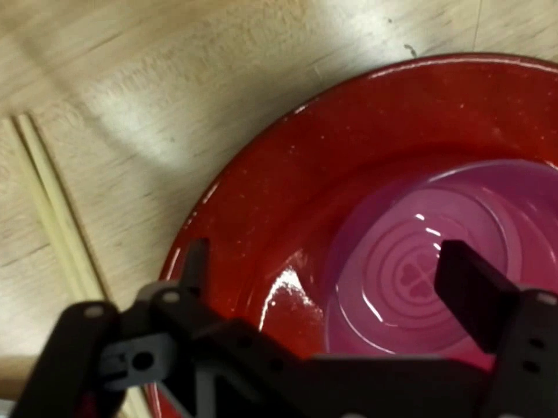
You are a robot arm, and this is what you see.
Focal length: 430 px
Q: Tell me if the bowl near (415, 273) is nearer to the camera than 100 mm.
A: no
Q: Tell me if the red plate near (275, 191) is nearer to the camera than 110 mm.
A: no
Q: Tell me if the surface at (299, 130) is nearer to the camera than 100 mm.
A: no
